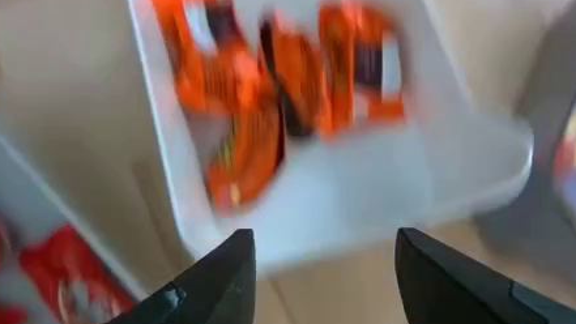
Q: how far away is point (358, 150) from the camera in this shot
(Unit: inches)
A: It's about 9.5 inches away.
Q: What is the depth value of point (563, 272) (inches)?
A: Its depth is about 9.0 inches.
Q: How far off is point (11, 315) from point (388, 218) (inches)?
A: About 7.7 inches, straight-line.
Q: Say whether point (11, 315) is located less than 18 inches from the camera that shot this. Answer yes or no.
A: yes
